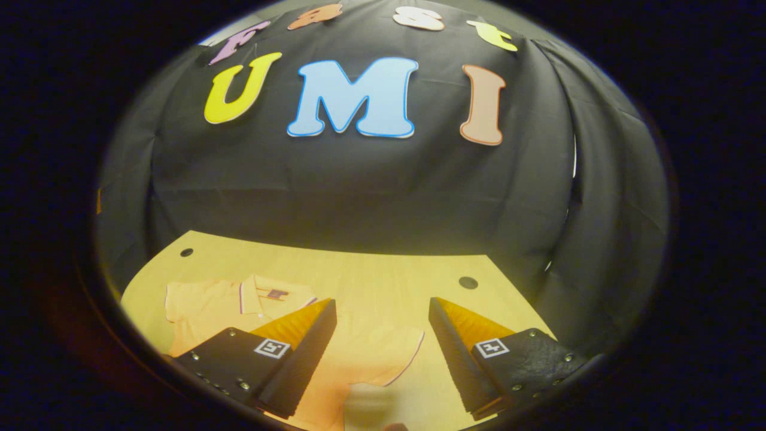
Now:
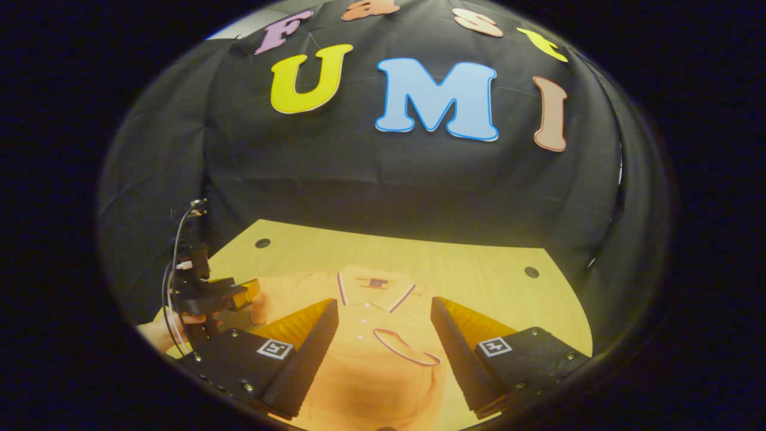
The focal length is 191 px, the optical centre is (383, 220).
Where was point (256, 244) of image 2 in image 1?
[181, 253]
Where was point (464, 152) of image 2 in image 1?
[376, 152]
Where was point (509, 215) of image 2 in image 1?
[436, 219]
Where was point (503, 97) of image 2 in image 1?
[424, 90]
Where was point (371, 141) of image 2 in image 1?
[284, 147]
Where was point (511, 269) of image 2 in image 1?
[442, 280]
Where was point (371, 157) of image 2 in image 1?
[281, 163]
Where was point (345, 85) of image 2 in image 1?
[268, 92]
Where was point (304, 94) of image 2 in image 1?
[229, 104]
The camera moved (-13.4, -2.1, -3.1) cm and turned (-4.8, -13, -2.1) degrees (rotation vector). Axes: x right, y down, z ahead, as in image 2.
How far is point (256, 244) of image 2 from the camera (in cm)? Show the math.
Same point in image 1: (181, 253)
Lens distortion: too large to triangulate
Estimated depth ≈ 49.2 cm
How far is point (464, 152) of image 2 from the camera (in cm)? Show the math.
Same point in image 1: (376, 152)
Lens distortion: too large to triangulate
Estimated depth ≈ 47.4 cm
